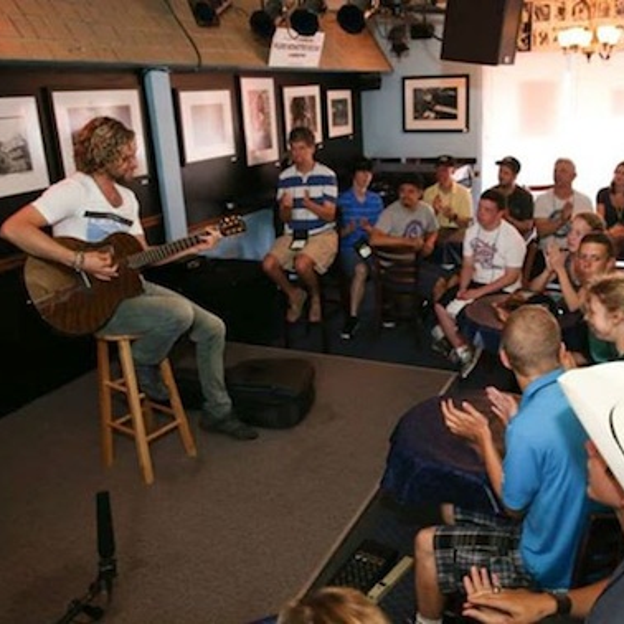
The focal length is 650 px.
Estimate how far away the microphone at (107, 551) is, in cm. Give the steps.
Edges: (104, 490), (109, 600)
Real size across the view ≈ 37.8 cm
Size in the image = √((109 − 104)² + (600 − 490)²) = 110 px
Depth = focal length × real size ÷ size in the image = 650 × 37.8 ÷ 110 = 223.4 cm
